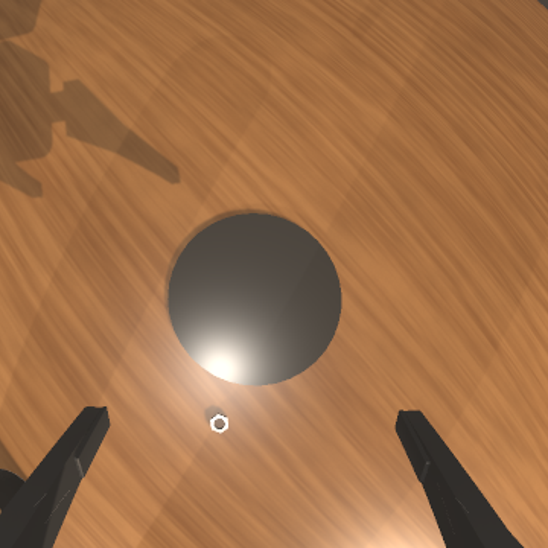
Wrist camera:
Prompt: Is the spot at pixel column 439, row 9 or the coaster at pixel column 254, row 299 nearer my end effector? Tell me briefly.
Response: The coaster is nearer.

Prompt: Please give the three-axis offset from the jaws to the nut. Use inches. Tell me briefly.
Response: 0.6in left, 2.8in down and 3.4in forward.

